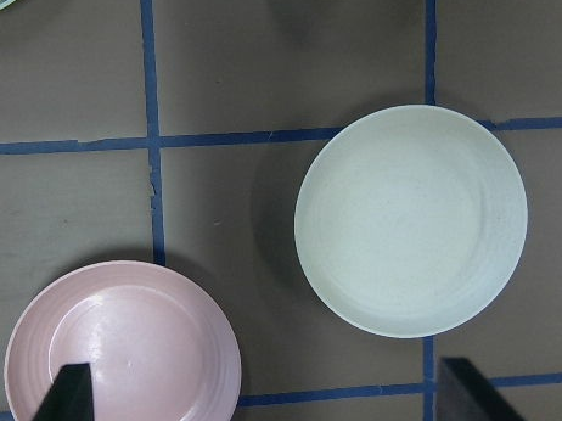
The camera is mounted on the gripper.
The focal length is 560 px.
**Question:** The cream plate near column 410, row 220 doesn't move. Which direction in the frame, up or down, does the pink plate near column 123, row 357 have to travel to reach it?
**Answer:** up

**Question:** Would the gripper be moving toward the pink plate near column 123, row 357 if it shifted to the right?
**Answer:** no

**Question:** Getting the pink plate near column 123, row 357 to the cream plate near column 410, row 220 means moving it which way on screen, right or left?
**Answer:** right

